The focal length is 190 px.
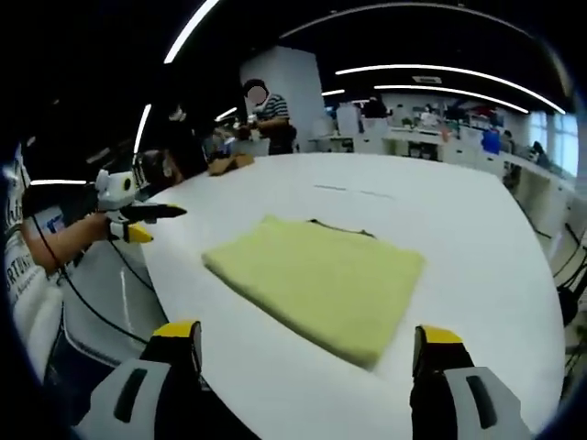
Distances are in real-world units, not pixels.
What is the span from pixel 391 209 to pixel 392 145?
8.469 feet

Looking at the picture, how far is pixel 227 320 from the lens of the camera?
0.24m

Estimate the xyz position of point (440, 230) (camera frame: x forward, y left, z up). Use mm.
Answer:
(310, -265, 9)

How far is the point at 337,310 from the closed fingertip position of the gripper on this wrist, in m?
0.11

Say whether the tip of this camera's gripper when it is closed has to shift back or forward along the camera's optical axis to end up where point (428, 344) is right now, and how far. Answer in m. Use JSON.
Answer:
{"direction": "back", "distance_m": 0.058}

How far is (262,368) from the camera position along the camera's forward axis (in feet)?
0.58

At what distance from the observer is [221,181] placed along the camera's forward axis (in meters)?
1.00

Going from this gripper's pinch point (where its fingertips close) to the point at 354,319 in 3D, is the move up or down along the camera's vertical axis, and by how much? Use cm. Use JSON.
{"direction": "down", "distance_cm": 4.5}

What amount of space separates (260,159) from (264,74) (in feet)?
7.74

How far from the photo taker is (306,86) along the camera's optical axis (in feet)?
9.07

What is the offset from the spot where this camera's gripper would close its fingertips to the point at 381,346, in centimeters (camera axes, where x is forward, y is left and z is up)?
(4.8, -7.3, -6.5)

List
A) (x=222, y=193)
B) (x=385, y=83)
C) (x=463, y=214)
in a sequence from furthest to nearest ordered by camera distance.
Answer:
(x=385, y=83) > (x=222, y=193) > (x=463, y=214)

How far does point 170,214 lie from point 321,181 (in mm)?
495

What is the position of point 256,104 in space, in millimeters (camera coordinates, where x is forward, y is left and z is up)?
(1397, 413, 1156)

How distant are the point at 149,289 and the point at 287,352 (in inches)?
13.67

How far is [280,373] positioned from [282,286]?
0.13 m

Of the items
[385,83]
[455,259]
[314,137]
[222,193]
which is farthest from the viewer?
[385,83]

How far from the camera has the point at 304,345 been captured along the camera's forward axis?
19.8 cm

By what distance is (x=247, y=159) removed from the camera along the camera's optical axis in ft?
4.21

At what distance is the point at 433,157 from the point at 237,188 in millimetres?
4580

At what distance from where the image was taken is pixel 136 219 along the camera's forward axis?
10.47 inches

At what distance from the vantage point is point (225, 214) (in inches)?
22.20

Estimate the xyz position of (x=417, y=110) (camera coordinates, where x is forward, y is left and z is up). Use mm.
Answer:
(3706, -3019, 3300)

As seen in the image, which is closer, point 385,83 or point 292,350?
point 292,350

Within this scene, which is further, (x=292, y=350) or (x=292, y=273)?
(x=292, y=273)

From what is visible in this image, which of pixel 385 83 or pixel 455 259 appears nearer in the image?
pixel 455 259

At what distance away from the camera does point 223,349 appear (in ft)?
0.66
